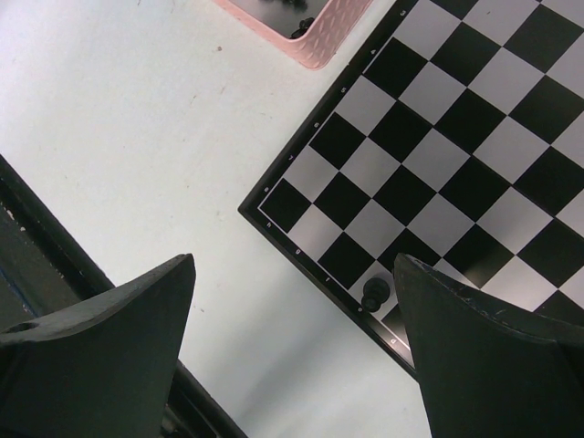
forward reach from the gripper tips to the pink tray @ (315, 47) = 174mm.
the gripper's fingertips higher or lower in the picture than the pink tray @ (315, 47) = Lower.
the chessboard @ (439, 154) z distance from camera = 242mm.
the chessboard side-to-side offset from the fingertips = 99mm to the right.
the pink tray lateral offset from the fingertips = 15mm to the right.
